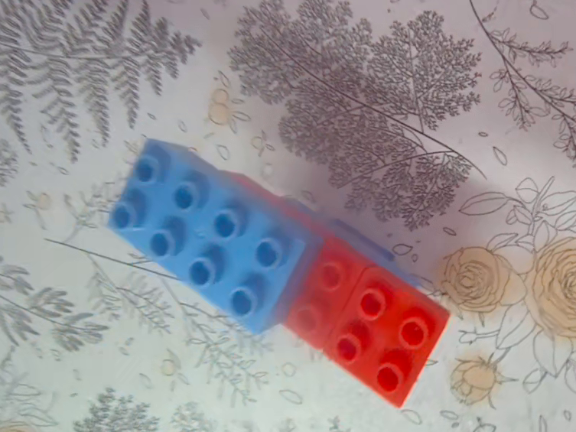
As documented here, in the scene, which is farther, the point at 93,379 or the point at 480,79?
the point at 93,379

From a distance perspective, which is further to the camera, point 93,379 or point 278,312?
point 93,379

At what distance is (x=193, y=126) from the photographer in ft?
0.858

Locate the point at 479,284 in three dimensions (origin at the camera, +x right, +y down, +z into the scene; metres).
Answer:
(0.081, 0.027, 0.208)

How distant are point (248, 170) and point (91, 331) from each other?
0.112m

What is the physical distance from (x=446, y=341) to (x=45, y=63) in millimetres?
245

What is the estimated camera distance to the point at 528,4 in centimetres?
20.2

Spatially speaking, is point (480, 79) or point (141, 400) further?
point (141, 400)

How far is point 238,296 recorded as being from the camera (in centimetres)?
16.2

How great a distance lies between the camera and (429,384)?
0.215 meters

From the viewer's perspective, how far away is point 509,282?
0.665 ft

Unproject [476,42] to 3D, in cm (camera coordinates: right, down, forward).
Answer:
(8.2, -7.0, 20.9)

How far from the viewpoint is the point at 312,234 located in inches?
6.49

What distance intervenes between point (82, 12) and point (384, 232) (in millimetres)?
193

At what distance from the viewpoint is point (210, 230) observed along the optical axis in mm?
163

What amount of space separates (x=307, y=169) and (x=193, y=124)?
6.3cm

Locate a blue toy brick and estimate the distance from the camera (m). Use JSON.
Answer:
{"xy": [278, 262], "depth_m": 0.155}

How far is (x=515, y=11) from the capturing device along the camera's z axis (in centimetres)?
20.3
